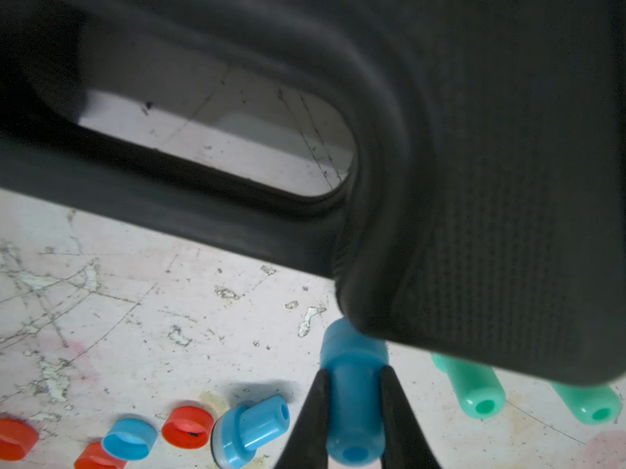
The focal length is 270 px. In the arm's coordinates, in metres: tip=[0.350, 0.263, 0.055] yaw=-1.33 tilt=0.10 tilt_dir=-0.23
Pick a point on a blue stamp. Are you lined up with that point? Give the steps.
Blue stamp: at (353, 414)
Going straight down, the gripper lands at: (352, 383)
Offset right in the image ≈ -0.001 m
Offset up in the image ≈ 0.008 m (measured in the arm's xy plane; from this camera angle, the point appears below the landing spot)
Image right, in the arm's axes = (cos(yaw), sin(yaw)) = (cos(-1.33), sin(-1.33)) = (0.238, -0.971)
Image up, in the arm's axes = (-sin(yaw), cos(yaw)) = (0.971, 0.238)
Move = offset right × image right + offset up × image up = -0.001 × (0.238, -0.971) + 0.008 × (0.971, 0.238) = (0.008, 0.003) m
New position = tip + move = (0.350, 0.263) + (0.008, 0.003) = (0.358, 0.266) m
Distance to move = √(0.008² + 0.003²) = 0.009 m
Lined up (within 0.02 m)? 0.009 < 0.02, so yes
